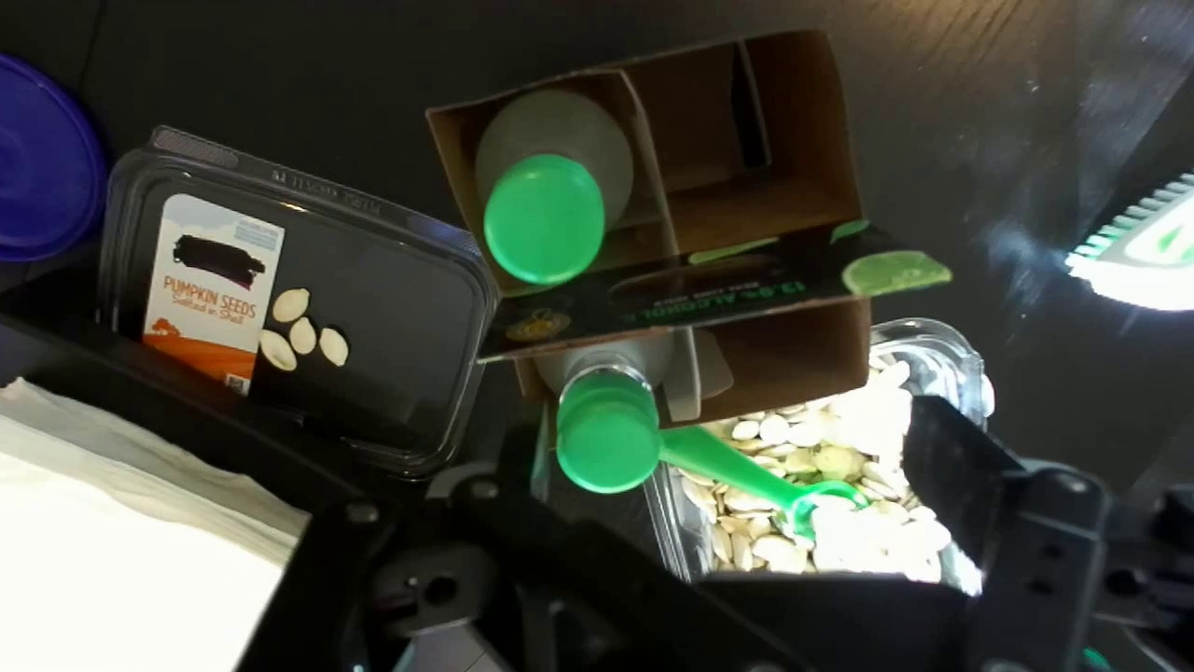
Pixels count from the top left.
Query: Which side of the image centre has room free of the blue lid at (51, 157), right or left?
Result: right
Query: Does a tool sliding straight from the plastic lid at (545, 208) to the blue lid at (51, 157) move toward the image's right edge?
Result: no
